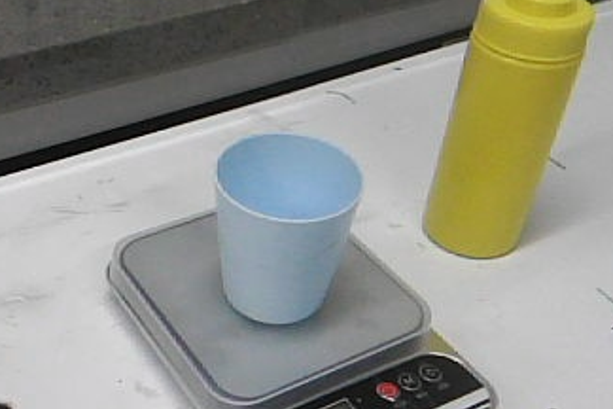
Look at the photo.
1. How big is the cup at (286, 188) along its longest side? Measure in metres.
0.100
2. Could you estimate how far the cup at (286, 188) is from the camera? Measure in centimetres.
50.6
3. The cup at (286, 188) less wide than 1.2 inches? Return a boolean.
False
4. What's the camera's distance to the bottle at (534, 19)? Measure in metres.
0.505
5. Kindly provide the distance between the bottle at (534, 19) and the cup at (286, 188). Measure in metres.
0.162
